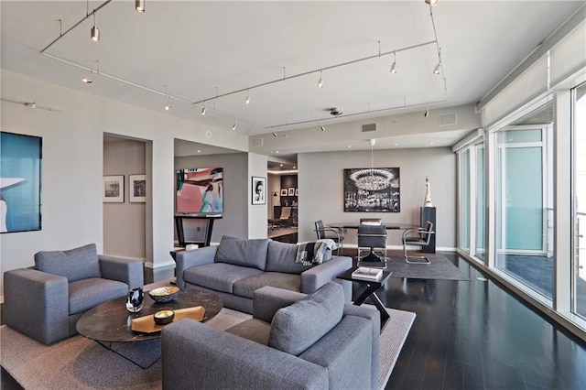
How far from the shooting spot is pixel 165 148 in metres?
6.24

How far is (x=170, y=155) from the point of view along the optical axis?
250 inches

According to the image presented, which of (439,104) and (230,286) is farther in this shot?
(439,104)

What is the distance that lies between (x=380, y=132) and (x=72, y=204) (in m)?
6.04

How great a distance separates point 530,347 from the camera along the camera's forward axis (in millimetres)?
2777

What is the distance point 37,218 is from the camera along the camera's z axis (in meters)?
4.28

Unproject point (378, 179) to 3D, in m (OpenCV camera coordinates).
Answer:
(2.42, -0.43, 8.34)

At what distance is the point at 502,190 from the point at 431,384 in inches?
168

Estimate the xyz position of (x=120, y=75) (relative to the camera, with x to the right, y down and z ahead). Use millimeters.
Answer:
(-2466, -1708, 4215)

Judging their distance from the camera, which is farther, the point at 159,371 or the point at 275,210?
the point at 275,210

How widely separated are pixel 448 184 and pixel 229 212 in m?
6.10

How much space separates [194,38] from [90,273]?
305 centimetres

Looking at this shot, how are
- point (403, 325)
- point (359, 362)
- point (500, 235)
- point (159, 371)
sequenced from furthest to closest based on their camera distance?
1. point (500, 235)
2. point (403, 325)
3. point (159, 371)
4. point (359, 362)

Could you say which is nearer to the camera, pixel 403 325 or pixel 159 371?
pixel 159 371

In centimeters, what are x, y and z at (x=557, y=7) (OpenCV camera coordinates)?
(245, -173, 273)

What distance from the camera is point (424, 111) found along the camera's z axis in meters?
6.20

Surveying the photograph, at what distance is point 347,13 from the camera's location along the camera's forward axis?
9.24 ft

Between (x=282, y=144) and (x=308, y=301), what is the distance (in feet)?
21.8

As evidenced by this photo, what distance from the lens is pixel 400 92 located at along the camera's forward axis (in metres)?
4.97

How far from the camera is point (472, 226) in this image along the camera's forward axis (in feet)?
21.9

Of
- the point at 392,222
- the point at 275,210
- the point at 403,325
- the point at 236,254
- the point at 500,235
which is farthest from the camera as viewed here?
the point at 275,210

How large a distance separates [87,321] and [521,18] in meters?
4.88

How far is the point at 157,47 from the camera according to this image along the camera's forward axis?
3422mm
